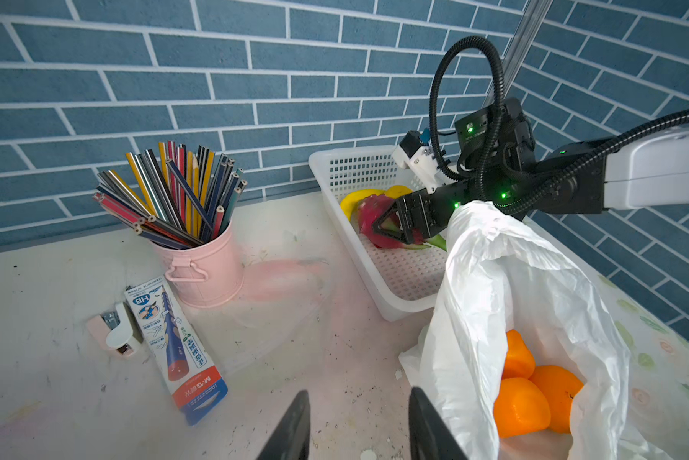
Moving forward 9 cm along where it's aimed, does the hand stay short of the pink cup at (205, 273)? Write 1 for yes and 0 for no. 1
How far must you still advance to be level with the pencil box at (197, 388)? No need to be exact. 14 cm
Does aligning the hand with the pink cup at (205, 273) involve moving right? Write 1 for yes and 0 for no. 0
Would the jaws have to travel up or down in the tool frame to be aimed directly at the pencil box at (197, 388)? down
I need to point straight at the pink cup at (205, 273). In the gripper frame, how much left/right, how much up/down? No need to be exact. left 19 cm, down 8 cm
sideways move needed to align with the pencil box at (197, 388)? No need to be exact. left 18 cm
